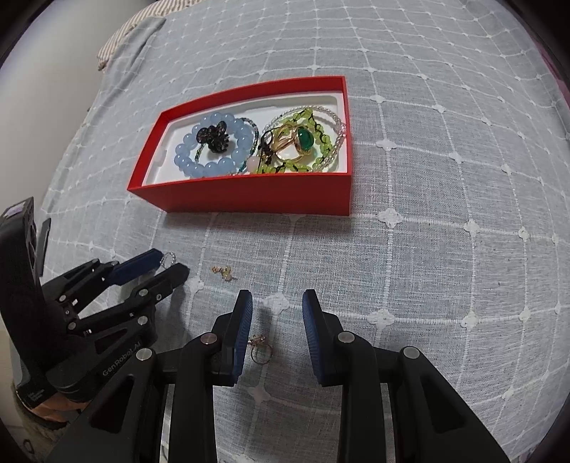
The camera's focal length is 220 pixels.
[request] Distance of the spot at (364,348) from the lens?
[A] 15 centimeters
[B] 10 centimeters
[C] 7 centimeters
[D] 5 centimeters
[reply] C
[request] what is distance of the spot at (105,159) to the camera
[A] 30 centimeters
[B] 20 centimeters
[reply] A
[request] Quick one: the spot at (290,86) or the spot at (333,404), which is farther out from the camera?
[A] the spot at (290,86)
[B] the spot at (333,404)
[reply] A
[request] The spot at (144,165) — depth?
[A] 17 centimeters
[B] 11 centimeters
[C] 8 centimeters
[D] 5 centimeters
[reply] A
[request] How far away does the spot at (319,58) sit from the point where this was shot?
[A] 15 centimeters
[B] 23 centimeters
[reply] B
